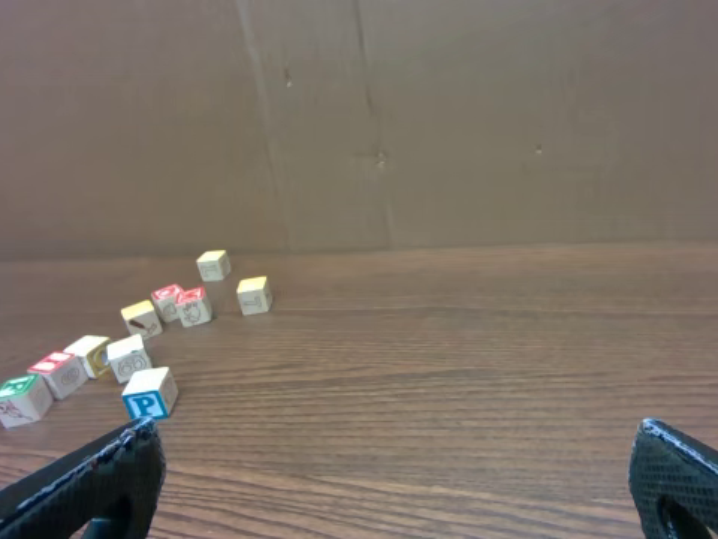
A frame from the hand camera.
- Could a parallel gripper set to 5.9 cm close around the pale block at (x=60, y=369)?
- yep
- Estimate how far from the lens the whitish block at (x=20, y=403) is. I need it in centimeters.
- about 40.5 cm
- What's the depth of the pale block at (x=60, y=369) in this frame (centimeters)?
- about 43.5 cm
